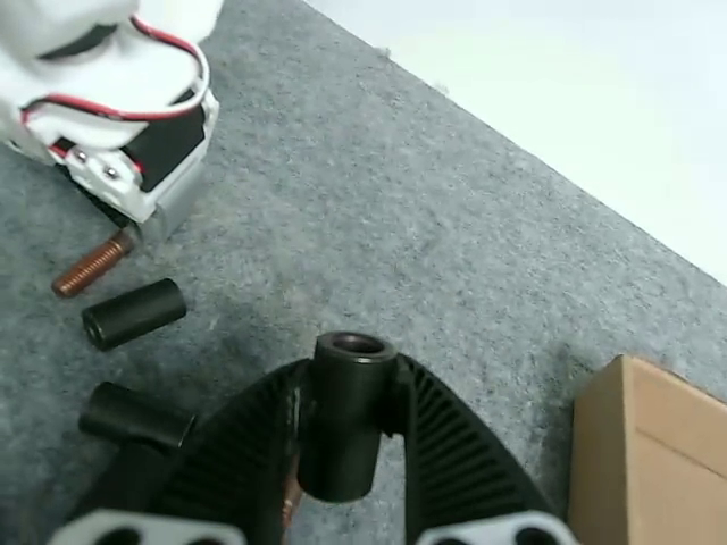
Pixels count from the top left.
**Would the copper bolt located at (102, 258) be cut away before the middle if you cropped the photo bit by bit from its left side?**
Yes

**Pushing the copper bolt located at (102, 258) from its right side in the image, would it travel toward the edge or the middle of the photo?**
The edge

